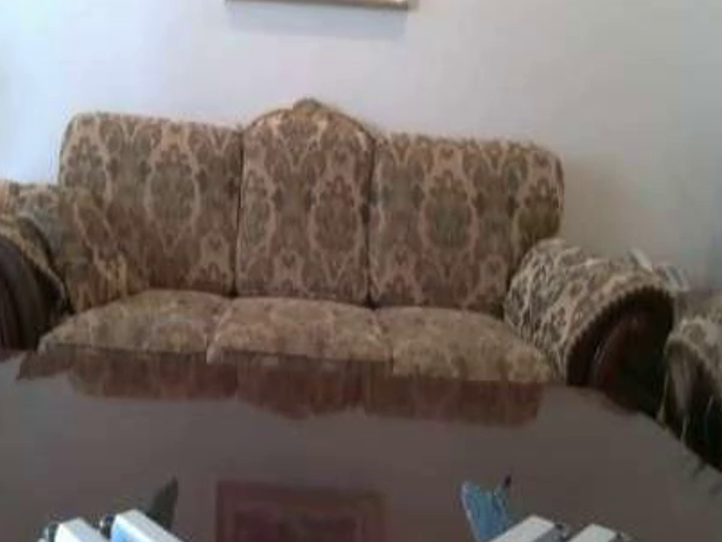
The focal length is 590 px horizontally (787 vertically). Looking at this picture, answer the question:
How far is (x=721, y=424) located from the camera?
1718 mm

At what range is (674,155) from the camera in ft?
9.207

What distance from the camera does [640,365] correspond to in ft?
6.299

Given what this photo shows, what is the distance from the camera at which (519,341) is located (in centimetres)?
201.3

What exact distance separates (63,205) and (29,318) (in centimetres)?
33.9

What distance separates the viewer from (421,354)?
1858mm

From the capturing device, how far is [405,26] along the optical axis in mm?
2663

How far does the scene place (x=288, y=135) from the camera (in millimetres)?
2414

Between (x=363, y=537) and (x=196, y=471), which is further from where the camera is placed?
(x=196, y=471)

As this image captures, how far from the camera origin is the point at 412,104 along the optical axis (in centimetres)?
269.8

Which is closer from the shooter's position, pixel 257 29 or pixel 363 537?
pixel 363 537

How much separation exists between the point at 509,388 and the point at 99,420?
0.957 meters

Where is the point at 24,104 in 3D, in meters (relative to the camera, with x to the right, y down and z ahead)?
(-1.556, -0.581, 2.545)

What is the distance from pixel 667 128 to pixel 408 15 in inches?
47.44

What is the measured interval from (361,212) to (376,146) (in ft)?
0.716

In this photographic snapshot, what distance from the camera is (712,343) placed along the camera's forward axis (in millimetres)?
1671

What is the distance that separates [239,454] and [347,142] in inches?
61.56

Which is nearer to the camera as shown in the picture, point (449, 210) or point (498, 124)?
point (449, 210)

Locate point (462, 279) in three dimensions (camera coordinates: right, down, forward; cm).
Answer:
(39.2, 2.6, 239.7)

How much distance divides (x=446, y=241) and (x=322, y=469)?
1.489 m

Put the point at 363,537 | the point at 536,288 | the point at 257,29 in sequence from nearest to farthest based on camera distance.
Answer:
the point at 363,537, the point at 536,288, the point at 257,29

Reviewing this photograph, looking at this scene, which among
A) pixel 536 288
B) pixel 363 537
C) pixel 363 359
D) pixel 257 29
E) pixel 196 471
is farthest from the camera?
pixel 257 29

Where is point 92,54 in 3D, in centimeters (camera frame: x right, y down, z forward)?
(-122.2, -74.2, 255.3)
